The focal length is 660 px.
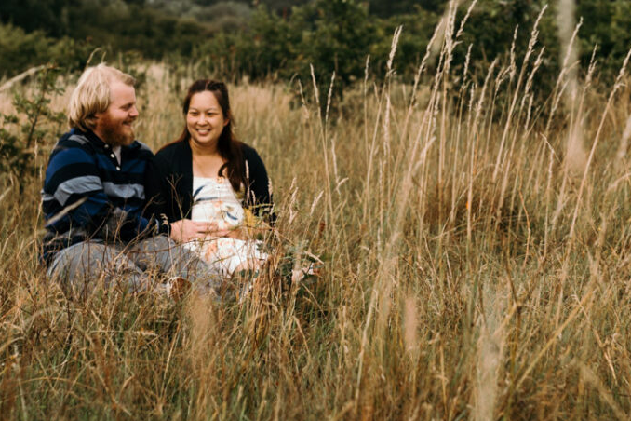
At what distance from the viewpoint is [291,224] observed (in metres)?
2.64

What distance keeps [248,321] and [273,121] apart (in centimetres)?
381

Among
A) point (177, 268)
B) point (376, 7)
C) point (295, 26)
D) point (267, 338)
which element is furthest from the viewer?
point (376, 7)

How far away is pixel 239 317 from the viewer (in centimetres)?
205

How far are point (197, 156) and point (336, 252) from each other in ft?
3.43

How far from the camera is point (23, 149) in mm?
3992

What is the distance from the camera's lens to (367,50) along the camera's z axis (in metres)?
5.99

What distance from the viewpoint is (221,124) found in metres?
3.23

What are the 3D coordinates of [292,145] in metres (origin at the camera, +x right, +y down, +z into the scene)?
(-0.16, -0.47, 4.86)

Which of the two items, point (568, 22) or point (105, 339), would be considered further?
point (568, 22)

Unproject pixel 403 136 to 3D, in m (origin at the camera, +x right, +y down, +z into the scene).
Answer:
(0.37, -0.31, 2.79)

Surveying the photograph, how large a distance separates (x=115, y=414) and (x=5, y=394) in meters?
0.31

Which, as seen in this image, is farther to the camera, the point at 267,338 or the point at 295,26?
the point at 295,26

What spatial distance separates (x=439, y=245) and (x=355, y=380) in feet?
2.68

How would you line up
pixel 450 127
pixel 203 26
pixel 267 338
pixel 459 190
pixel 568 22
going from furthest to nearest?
1. pixel 203 26
2. pixel 568 22
3. pixel 450 127
4. pixel 459 190
5. pixel 267 338

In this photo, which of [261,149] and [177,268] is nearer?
[177,268]

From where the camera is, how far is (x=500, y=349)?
4.95 ft

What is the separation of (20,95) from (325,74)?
258 centimetres

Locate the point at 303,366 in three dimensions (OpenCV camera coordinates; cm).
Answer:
(-3, 44, 188)

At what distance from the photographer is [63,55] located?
7.84 meters

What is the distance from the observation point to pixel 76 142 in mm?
2837

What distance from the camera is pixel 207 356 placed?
1842 millimetres

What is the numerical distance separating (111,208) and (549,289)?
5.85 ft
